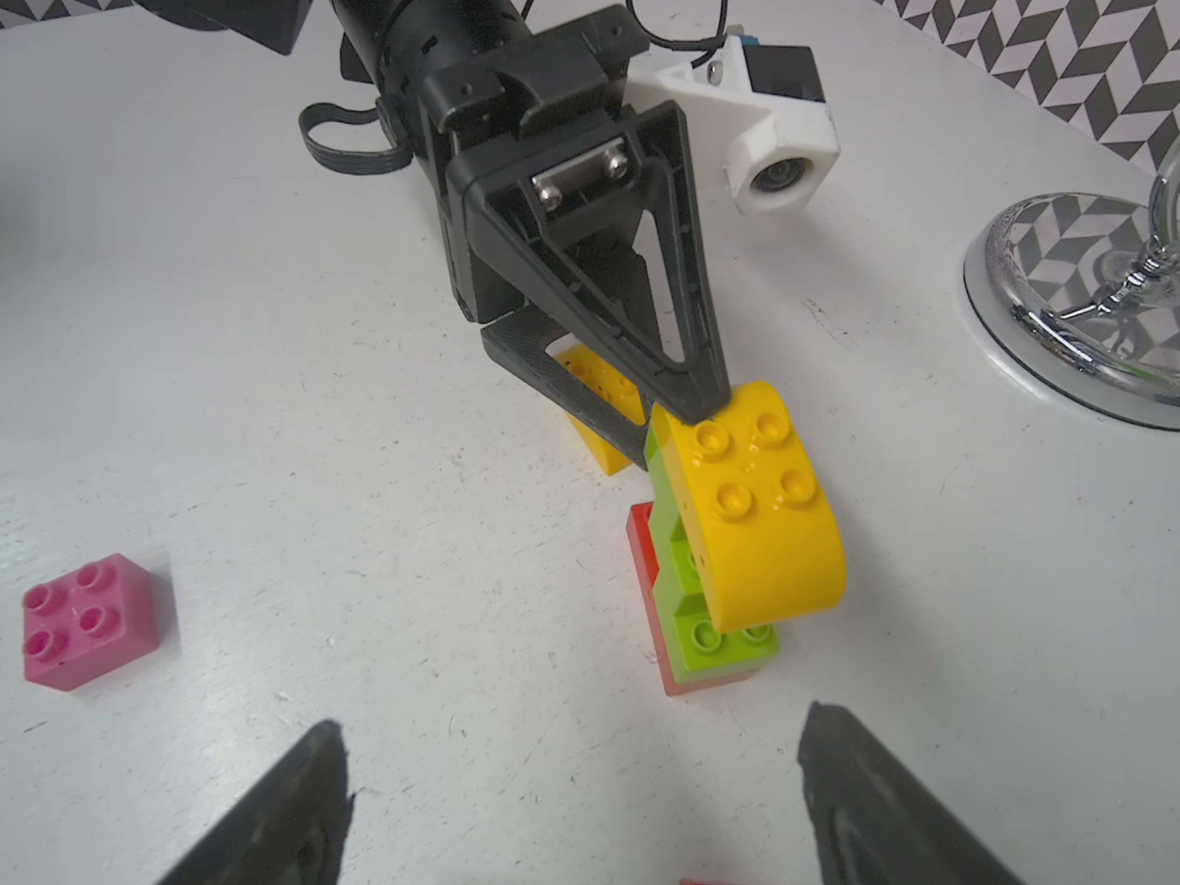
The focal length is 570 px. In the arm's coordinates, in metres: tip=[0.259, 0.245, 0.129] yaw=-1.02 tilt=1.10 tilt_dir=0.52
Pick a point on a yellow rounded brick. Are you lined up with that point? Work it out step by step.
Yellow rounded brick: at (754, 465)
Going straight down, the gripper lands at: (522, 797)
Error right in the picture: about 0.055 m
Error up in the picture: about 0.061 m
Picture right, in the arm's axes = (cos(yaw), sin(yaw)) = (cos(-1.02), sin(-1.02)) = (0.523, -0.852)
Picture up, in the arm's axes = (-sin(yaw), cos(yaw)) = (0.852, 0.523)
Move = error right * picture right + error up * picture up = 0.055 * (0.523, -0.852) + 0.061 * (0.852, 0.523) = (0.081, -0.015) m
New position = tip + move = (0.259, 0.245) + (0.081, -0.015) = (0.340, 0.230) m
Distance to move = sqrt(0.081^2 + (-0.015)^2) = 0.082 m
Lined up (within 0.02 m)? 0.082 >= 0.02, so no
